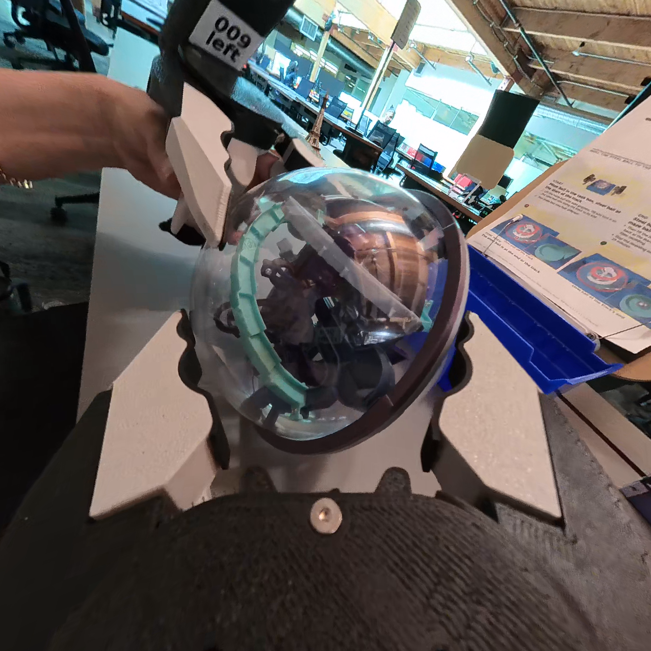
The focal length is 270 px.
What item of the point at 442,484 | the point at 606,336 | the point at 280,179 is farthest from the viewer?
the point at 606,336

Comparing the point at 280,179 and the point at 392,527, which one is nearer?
the point at 392,527

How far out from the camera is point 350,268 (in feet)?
0.345

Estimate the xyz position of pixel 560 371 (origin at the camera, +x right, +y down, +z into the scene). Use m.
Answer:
(0.319, 0.062, 0.370)

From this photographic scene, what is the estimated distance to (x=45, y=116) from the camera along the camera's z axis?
0.628 ft

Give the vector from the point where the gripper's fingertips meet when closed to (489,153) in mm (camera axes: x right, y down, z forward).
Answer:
(1040, -1075, 1579)

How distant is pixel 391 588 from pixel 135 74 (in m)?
1.042

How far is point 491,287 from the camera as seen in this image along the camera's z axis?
0.446 meters

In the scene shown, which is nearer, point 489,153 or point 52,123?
point 52,123

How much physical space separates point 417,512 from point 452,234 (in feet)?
0.336

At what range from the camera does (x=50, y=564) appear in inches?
1.84

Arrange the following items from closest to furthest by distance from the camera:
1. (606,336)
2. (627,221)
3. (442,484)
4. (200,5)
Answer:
1. (442,484)
2. (200,5)
3. (606,336)
4. (627,221)

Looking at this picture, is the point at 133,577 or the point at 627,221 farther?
the point at 627,221

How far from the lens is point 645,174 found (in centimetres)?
40.2

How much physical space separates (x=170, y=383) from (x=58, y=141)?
246 mm

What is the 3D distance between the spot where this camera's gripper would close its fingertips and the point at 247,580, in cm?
12.3

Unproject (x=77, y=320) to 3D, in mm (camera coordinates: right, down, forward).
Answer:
(-240, -5, 265)

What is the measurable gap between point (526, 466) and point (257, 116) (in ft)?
0.729

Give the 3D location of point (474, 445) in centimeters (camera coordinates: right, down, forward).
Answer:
(3.6, 2.9, 6.6)

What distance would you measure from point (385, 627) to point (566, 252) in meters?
0.548

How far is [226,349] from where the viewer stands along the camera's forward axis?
0.386 feet

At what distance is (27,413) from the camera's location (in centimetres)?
20.1

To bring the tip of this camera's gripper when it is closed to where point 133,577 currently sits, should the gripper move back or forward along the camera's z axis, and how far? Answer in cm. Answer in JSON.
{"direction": "back", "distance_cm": 11.0}

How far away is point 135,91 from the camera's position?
7.39 inches

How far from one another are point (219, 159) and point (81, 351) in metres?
0.230

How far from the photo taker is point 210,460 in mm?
69

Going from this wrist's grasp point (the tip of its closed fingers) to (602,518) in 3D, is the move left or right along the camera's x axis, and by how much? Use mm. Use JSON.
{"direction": "right", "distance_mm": 54}
